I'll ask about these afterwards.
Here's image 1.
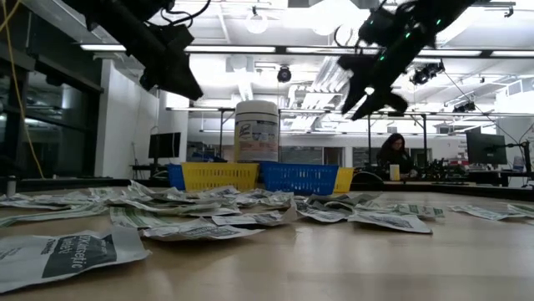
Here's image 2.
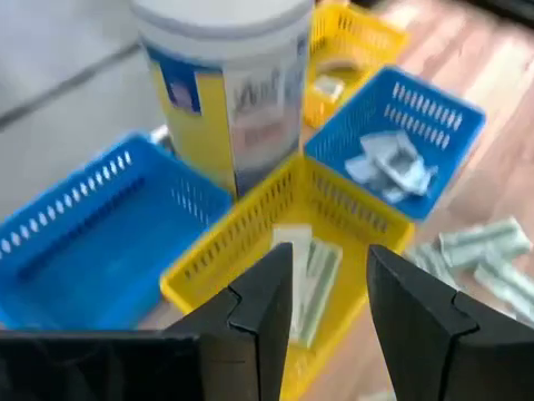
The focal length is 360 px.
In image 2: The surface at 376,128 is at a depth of 383 millimetres.
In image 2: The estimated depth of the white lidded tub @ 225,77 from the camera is 202 millimetres.
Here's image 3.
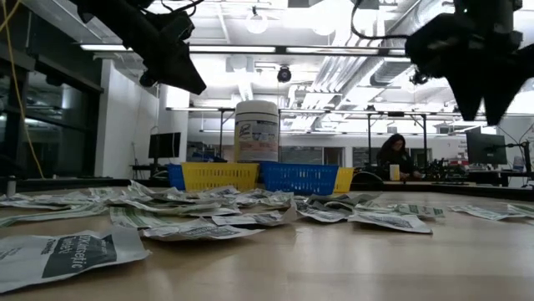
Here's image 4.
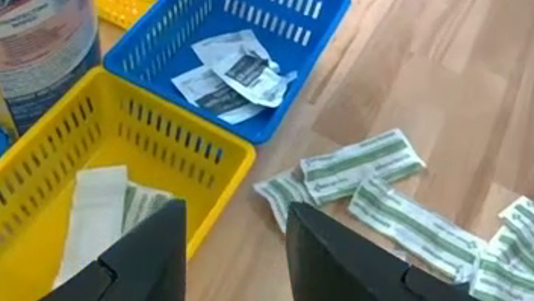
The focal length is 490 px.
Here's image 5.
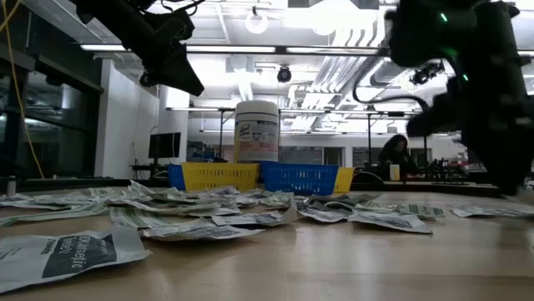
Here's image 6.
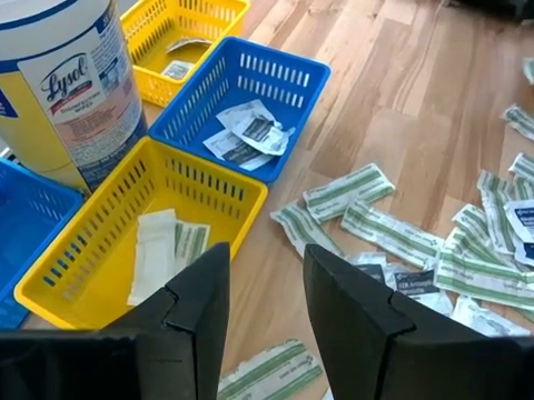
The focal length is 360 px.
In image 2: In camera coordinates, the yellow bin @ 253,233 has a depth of 302 millimetres.
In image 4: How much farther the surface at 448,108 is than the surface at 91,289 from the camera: 333 millimetres.
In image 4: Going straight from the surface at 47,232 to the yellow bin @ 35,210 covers 15 millimetres.
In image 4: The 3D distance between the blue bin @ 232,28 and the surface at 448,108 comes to 179 millimetres.
